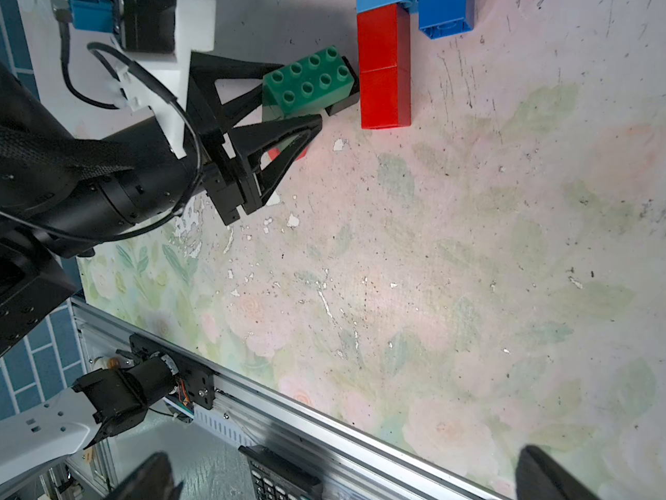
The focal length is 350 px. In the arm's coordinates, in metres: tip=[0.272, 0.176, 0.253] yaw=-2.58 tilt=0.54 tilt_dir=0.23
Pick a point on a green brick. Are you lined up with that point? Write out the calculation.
Green brick: pixel (312, 82)
Spot straight below the gripper: (479, 250)
Gap right in the image ≈ -0.126 m
Gap up in the image ≈ 0.122 m
Image right, in the arm's axes = (cos(yaw), sin(yaw)) = (cos(-2.58), sin(-2.58)) = (-0.846, -0.533)
Image up, in the arm's axes = (-sin(yaw), cos(yaw)) = (0.533, -0.846)
Move = gap right × image right + gap up × image up = -0.126 × (-0.846, -0.533) + 0.122 × (0.533, -0.846) = (0.172, -0.036) m
Target = tip + move = (0.272, 0.176) + (0.172, -0.036) = (0.444, 0.140) m
Distance to move = √(0.172² + (-0.036)²) = 0.176 m
Lined up (within 0.02 m)? 0.176 ≥ 0.02, so no
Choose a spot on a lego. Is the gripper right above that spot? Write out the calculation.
Lego: pixel (447, 4)
Spot straight below the gripper: (479, 250)
Gap right in the image ≈ -0.034 m
Gap up in the image ≈ 0.163 m
Image right, in the arm's axes = (cos(yaw), sin(yaw)) = (cos(-2.58), sin(-2.58)) = (-0.846, -0.533)
Image up, in the arm's axes = (-sin(yaw), cos(yaw)) = (0.533, -0.846)
Move = gap right × image right + gap up × image up = -0.034 × (-0.846, -0.533) + 0.163 × (0.533, -0.846) = (0.116, -0.120) m
Target = tip + move = (0.272, 0.176) + (0.116, -0.120) = (0.388, 0.056) m
Distance to move = √(0.116² + (-0.120)²) = 0.167 m
Lined up (within 0.02 m)? 0.167 ≥ 0.02, so no
